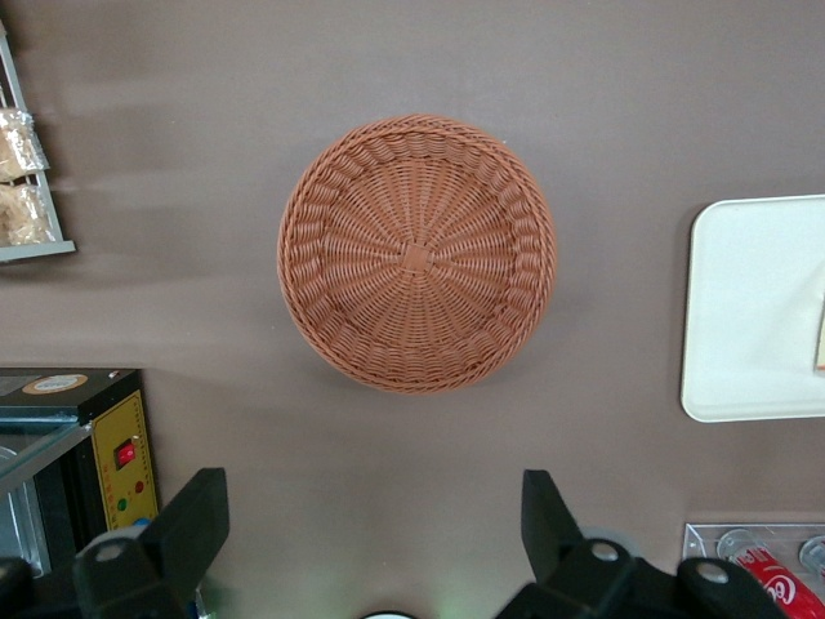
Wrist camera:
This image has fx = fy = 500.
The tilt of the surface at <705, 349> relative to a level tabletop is 0 degrees.
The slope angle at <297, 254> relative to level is 56 degrees.
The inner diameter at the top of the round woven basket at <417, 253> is 0.275 meters.
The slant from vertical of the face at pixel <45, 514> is 84 degrees.
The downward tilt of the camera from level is 77 degrees.
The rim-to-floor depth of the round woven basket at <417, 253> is 0.047 meters.
